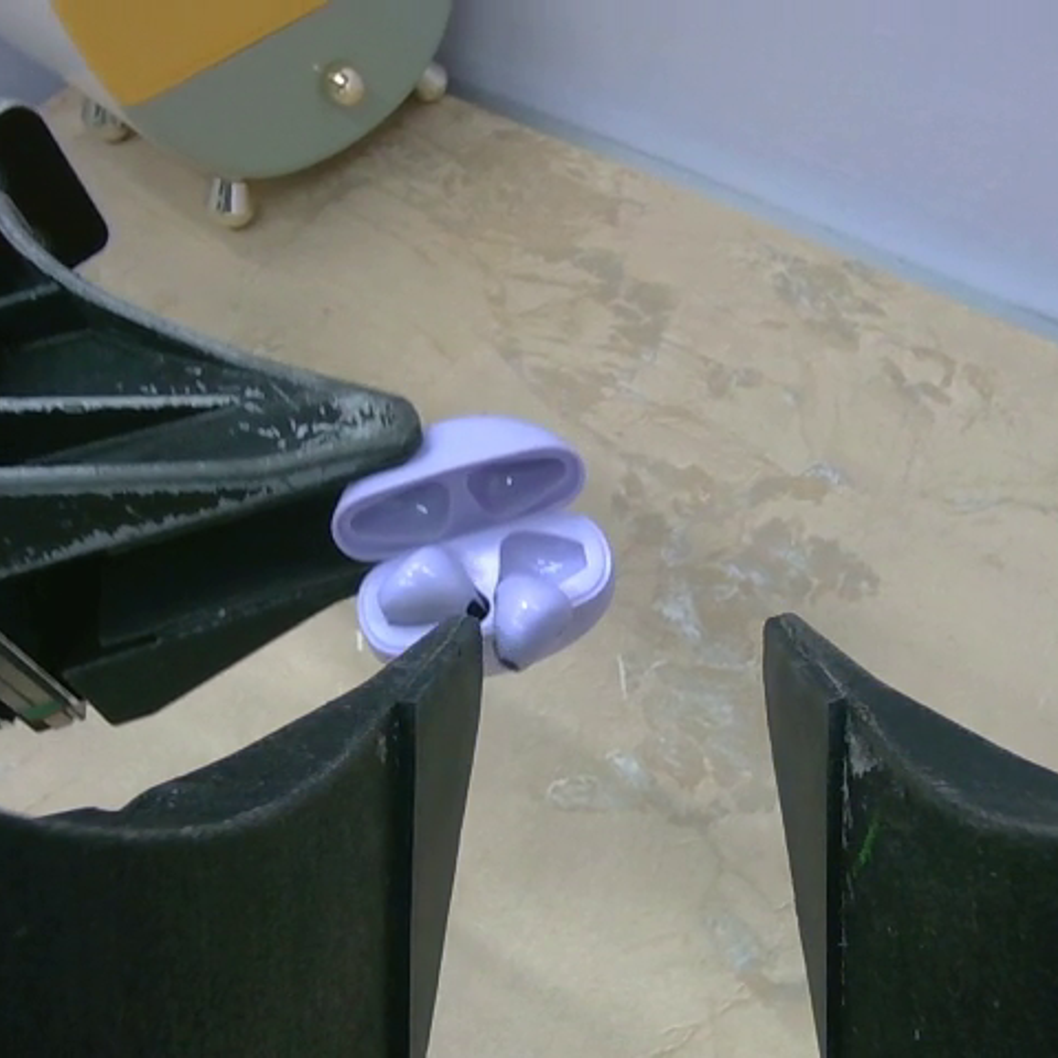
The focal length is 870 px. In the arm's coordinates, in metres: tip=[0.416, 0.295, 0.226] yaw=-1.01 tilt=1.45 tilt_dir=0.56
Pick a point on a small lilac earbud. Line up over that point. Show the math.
Small lilac earbud: at (426, 589)
Going straight down, the gripper lands at: (632, 873)
Offset right in the picture: about -0.035 m
Offset up in the picture: about 0.009 m
Picture right, in the arm's axes = (cos(yaw), sin(yaw)) = (cos(-1.01), sin(-1.01)) = (0.532, -0.847)
Picture up, in the arm's axes = (-sin(yaw), cos(yaw)) = (0.847, 0.532)
Move = offset right * picture right + offset up * picture up = -0.035 * (0.532, -0.847) + 0.009 * (0.847, 0.532) = (-0.011, 0.034) m
Target = tip + move = (0.416, 0.295) + (-0.011, 0.034) = (0.405, 0.329) m
Distance to move = sqrt((-0.011)^2 + 0.034^2) = 0.036 m
Already lined up (within 0.02 m)? 0.036 >= 0.02, so no
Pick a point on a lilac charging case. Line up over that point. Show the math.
Lilac charging case: at (490, 483)
Going straight down, the gripper lands at: (632, 873)
Offset right in the picture: about -0.025 m
Offset up in the picture: about 0.030 m
Picture right, in the arm's axes = (cos(yaw), sin(yaw)) = (cos(-1.01), sin(-1.01)) = (0.532, -0.847)
Picture up, in the arm's axes = (-sin(yaw), cos(yaw)) = (0.847, 0.532)
Move = offset right * picture right + offset up * picture up = -0.025 * (0.532, -0.847) + 0.030 * (0.847, 0.532) = (0.012, 0.037) m
Target = tip + move = (0.416, 0.295) + (0.012, 0.037) = (0.428, 0.332) m
Distance to move = sqrt(0.012^2 + 0.037^2) = 0.039 m
Already lined up (within 0.02 m)? 0.039 >= 0.02, so no
